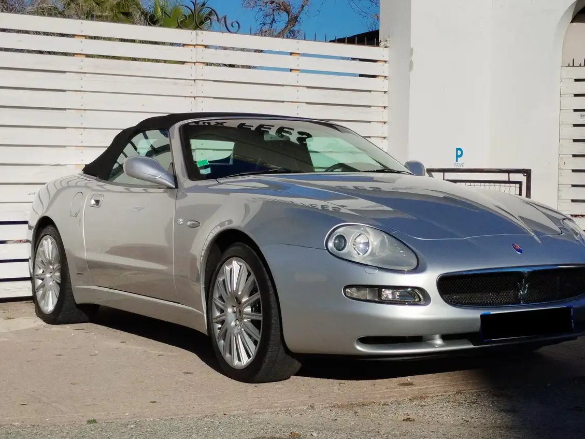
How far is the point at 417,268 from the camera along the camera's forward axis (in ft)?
14.7

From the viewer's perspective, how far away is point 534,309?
4.67m

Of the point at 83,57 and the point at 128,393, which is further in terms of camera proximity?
the point at 83,57

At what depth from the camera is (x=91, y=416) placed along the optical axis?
4.49 m

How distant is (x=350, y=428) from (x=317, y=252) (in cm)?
87

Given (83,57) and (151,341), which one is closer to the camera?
(151,341)

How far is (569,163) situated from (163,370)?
25.3ft

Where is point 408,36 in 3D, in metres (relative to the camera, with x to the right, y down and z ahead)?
(1.31, -2.07, 10.78)

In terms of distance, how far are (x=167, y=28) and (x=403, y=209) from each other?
209 inches

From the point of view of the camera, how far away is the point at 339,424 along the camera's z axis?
426cm

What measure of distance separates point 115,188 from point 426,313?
2.82 meters

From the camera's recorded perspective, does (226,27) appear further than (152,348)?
Yes

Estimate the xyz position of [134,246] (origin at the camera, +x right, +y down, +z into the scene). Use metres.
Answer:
(-0.99, 0.17, 6.04)

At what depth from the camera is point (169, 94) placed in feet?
31.4

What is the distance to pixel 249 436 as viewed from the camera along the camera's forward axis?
407 centimetres

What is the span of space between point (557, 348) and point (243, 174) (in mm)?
2298

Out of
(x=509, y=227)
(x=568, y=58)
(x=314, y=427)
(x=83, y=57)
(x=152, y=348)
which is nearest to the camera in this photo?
(x=314, y=427)

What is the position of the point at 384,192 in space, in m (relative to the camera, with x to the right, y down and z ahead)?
(0.50, -0.15, 5.22)

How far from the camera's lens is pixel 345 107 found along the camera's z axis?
10.6 m

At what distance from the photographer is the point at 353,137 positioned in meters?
6.80

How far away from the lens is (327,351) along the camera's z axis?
465cm

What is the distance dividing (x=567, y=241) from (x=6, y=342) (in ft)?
12.7

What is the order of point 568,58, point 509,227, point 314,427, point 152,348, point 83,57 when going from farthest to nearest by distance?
point 568,58 → point 83,57 → point 152,348 → point 509,227 → point 314,427
